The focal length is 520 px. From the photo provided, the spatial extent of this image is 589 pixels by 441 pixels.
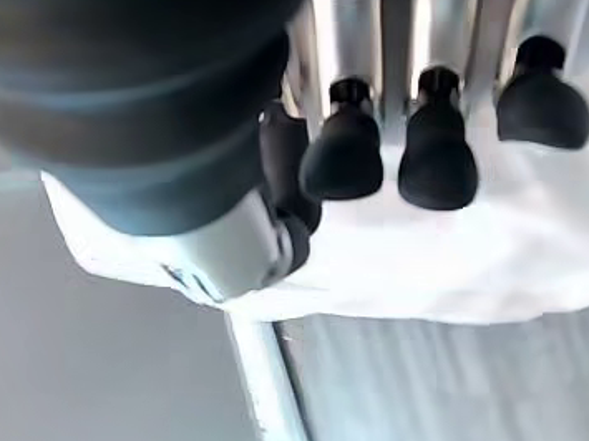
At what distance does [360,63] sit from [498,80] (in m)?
0.037

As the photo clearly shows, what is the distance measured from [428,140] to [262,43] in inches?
2.49

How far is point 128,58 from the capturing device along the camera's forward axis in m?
0.066

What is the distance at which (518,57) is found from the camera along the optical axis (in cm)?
12.2

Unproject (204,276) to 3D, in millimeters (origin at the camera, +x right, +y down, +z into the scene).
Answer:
(-20, 13, 125)

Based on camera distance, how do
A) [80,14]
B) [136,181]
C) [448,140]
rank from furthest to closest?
1. [448,140]
2. [136,181]
3. [80,14]

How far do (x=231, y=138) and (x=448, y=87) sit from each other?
7.2cm

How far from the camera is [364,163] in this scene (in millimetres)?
131

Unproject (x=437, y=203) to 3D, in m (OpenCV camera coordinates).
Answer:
(0.037, -0.004, 0.133)

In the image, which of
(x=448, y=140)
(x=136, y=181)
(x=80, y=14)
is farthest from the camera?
(x=448, y=140)

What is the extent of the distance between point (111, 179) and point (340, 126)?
0.209 ft

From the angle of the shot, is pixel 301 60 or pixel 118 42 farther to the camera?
pixel 301 60

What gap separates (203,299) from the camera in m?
0.145

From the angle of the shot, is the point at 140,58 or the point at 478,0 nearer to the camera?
the point at 140,58

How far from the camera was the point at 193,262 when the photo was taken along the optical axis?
119 mm

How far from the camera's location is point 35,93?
72 millimetres

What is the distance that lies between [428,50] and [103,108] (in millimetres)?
84

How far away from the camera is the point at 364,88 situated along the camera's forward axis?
13.8cm

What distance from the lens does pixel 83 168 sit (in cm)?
8.3

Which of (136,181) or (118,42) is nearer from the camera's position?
(118,42)

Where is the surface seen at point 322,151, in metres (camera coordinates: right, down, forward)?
(0.007, -0.018, 0.132)

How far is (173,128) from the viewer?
3.18 inches
